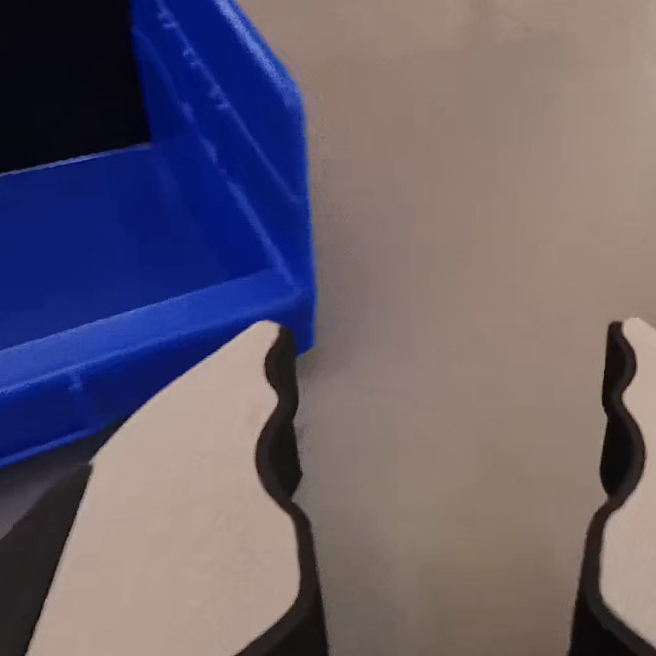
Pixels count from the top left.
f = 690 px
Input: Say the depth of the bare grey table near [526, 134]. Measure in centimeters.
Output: 33.3 centimeters
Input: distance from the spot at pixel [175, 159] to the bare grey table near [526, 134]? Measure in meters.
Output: 0.164 meters
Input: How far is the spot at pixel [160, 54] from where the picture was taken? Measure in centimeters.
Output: 26.1 centimeters
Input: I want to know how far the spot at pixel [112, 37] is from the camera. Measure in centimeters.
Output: 28.4 centimeters
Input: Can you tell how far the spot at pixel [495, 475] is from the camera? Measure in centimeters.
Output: 21.3 centimeters
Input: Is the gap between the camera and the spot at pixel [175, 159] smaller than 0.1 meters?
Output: no
